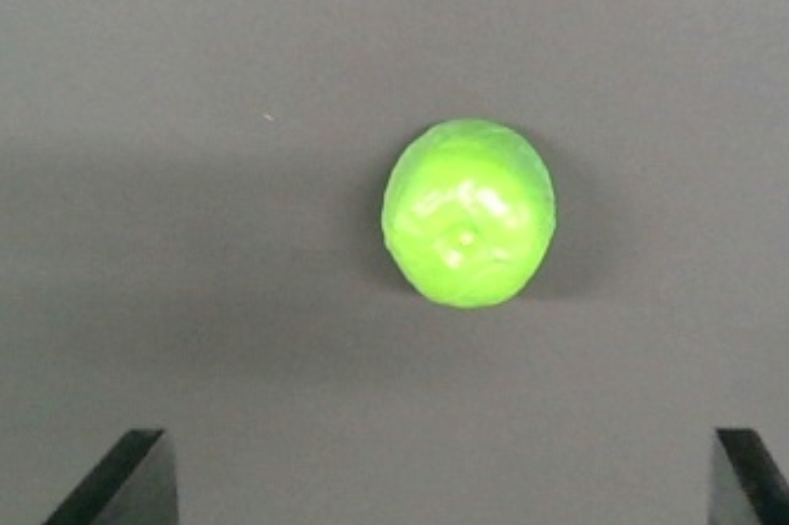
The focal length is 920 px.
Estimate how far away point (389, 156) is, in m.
0.424
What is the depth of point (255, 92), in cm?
42.0
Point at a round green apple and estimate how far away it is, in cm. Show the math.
Location: (467, 213)
Endpoints: (439, 304), (498, 126)
Apparent span = sqrt((498 - 439)^2 + (304 - 126)^2) = 188 px
Actual span: about 7.5 cm
Distance from the camera = focal length * actual span / apparent span = 920 * 7.5 / 188 = 36.7 cm
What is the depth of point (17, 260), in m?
0.435
